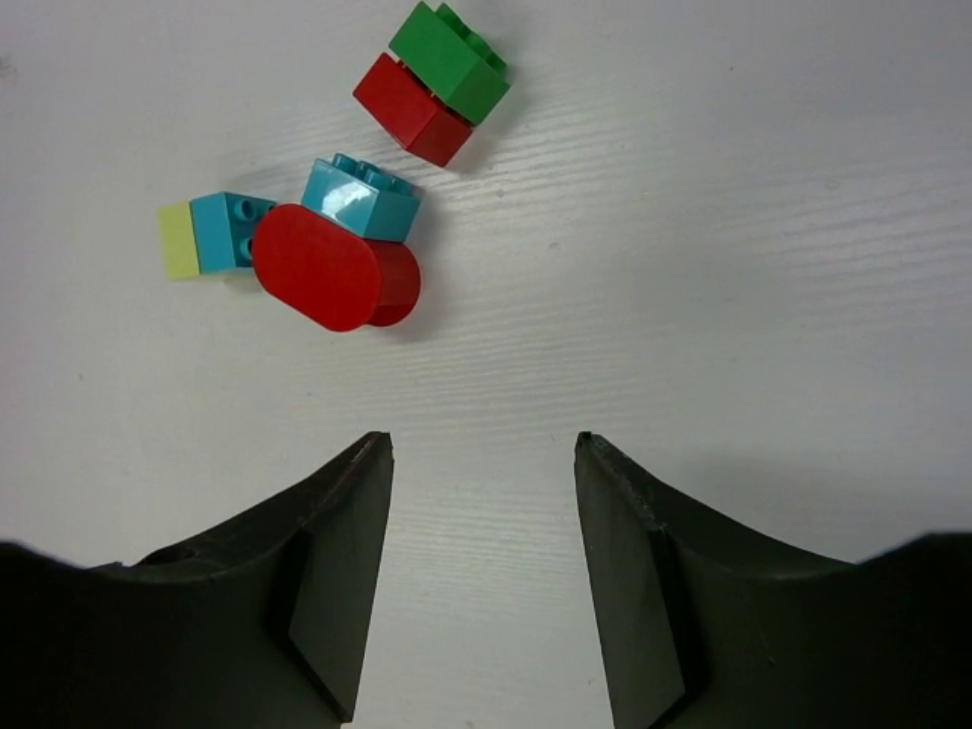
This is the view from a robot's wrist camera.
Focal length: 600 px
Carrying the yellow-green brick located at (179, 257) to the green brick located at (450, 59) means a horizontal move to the right in the frame.
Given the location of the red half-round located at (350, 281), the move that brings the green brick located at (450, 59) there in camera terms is 3.9 cm left, 7.1 cm down and 2.4 cm forward.
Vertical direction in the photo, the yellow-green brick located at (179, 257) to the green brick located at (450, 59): up.
